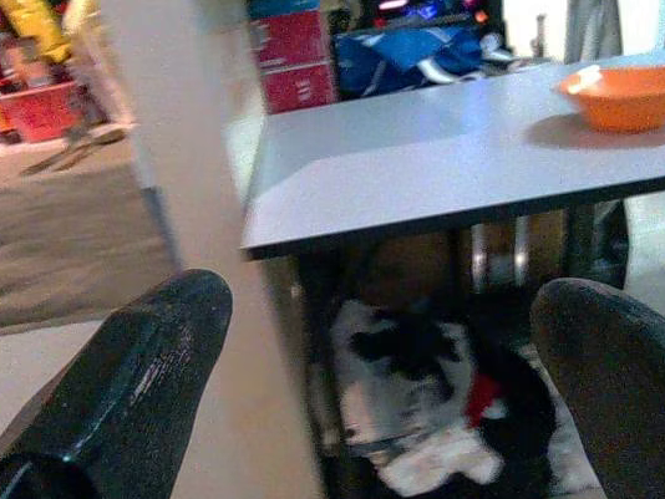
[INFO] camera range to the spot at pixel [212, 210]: 0.589 m
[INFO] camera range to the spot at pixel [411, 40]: 1.216 m
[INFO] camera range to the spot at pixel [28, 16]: 0.908 m
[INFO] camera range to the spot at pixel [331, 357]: 0.622 m
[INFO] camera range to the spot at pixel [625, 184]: 0.493 m
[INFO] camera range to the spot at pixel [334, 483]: 0.866 m
